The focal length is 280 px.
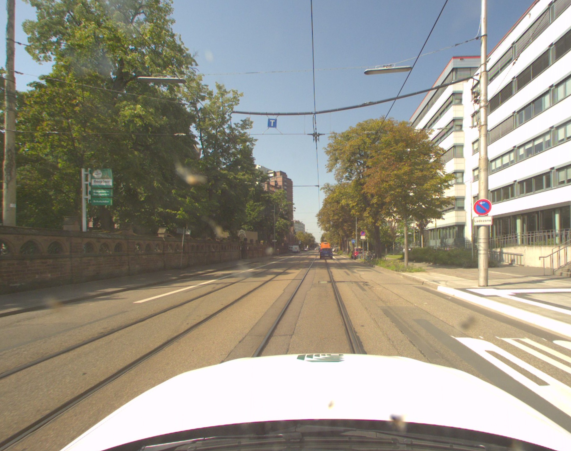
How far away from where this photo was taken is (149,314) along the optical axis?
7.15 metres

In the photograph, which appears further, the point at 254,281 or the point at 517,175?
the point at 517,175

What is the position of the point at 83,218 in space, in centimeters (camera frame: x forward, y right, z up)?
(1462, -938, 25)

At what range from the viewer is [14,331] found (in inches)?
240

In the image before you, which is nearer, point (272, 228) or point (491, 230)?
point (491, 230)

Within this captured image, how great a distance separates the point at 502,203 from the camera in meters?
25.5

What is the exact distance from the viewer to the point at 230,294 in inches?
387

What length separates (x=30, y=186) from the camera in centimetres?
1444

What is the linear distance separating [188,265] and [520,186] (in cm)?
2896

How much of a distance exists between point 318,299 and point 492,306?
4.69 m

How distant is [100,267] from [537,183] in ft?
107

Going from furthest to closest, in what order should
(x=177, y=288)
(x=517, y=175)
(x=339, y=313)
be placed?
1. (x=517, y=175)
2. (x=177, y=288)
3. (x=339, y=313)

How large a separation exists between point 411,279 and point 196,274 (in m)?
12.9

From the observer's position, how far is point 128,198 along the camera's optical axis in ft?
72.0

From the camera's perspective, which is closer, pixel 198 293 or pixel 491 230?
pixel 198 293

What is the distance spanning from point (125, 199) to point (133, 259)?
994 cm

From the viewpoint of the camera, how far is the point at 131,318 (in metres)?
6.76

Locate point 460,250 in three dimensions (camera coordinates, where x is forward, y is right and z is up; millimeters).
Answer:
(20868, 13846, -1910)

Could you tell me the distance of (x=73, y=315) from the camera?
746 cm

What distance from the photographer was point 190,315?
6.78 m

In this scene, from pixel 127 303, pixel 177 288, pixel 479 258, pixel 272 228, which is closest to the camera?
pixel 127 303

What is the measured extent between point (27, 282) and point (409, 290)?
1377cm

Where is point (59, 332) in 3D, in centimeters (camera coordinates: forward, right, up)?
(578, -423, -203)
